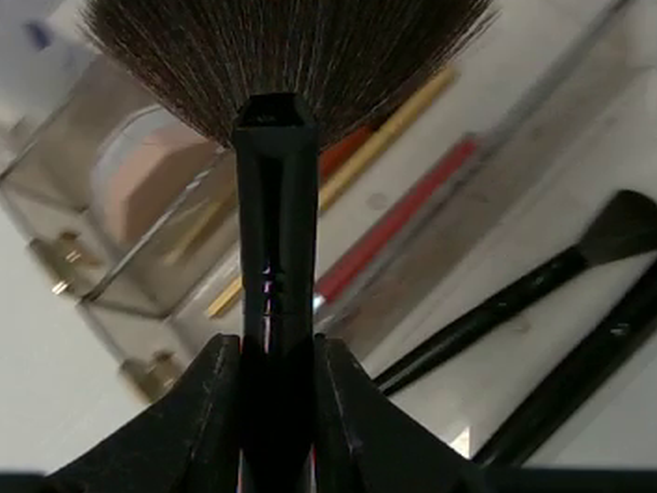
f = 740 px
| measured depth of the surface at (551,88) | 9.9 in |
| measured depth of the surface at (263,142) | 5.2 in |
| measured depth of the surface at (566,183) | 11.9 in |
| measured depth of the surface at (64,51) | 12.7 in |
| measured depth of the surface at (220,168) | 11.6 in |
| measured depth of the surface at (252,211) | 5.4 in |
